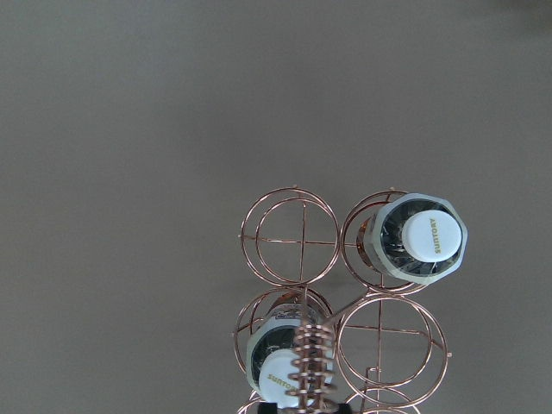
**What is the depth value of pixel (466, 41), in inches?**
20.2 inches

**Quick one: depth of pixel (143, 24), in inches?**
21.4 inches

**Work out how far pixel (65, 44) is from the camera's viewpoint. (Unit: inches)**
21.6 inches

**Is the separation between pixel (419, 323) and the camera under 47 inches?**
yes

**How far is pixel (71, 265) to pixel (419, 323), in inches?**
18.2 inches

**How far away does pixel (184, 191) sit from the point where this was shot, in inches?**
20.8 inches

